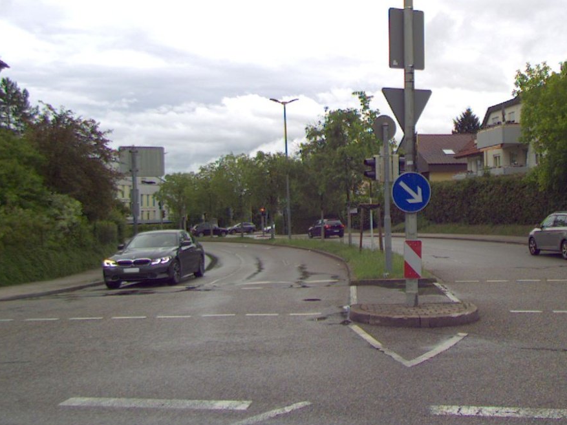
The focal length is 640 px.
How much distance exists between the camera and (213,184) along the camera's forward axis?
5349 centimetres

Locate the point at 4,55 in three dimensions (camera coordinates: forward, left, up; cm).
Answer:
(3819, 1568, 861)

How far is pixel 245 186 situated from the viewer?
49.3 meters

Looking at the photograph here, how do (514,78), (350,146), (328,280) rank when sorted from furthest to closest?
(514,78)
(350,146)
(328,280)

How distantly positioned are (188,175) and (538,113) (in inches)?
1638

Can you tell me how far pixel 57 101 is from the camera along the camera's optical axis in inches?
997

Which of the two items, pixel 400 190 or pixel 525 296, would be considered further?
pixel 525 296

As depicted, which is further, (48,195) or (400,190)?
(48,195)

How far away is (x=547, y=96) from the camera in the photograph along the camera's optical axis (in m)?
29.6

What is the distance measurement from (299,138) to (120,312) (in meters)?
23.2

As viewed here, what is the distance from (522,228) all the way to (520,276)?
19718 millimetres

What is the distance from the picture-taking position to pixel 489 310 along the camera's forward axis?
9.15 metres

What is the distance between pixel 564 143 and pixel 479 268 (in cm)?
1681

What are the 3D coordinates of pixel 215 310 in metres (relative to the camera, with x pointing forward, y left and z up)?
(9.80, 1.00, -1.43)

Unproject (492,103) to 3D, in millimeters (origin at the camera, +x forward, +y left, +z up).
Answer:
(48325, -16442, 8240)

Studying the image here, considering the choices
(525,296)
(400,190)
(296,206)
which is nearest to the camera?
(400,190)

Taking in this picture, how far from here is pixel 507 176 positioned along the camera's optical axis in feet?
114

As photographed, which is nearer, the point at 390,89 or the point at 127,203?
the point at 390,89

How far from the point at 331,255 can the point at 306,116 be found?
46.0ft

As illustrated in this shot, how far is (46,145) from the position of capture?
973 inches

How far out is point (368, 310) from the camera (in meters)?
9.07

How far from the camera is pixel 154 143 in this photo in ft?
156

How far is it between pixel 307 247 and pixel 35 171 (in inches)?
431
